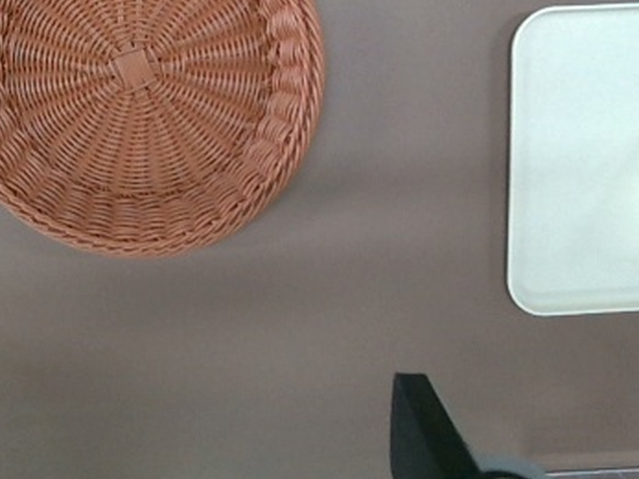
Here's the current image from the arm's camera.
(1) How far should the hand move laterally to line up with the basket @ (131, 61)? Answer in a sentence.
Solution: That's 2.9 inches to the left.
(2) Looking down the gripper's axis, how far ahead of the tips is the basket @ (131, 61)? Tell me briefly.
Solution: Close to 17.2 inches.
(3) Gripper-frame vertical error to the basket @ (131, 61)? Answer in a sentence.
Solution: Shift 2.3 inches up to line up.
